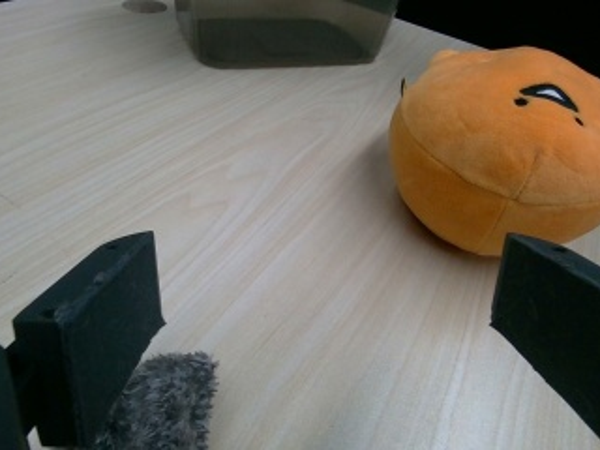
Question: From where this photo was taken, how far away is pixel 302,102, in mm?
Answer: 352

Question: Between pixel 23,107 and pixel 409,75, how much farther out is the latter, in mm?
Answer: 141

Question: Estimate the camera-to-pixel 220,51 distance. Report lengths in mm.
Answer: 367

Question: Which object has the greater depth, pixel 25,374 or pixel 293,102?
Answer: pixel 293,102

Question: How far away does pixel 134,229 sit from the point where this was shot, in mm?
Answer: 220

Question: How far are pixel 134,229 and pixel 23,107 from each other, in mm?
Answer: 152

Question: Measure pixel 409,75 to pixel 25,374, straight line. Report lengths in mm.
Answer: 435

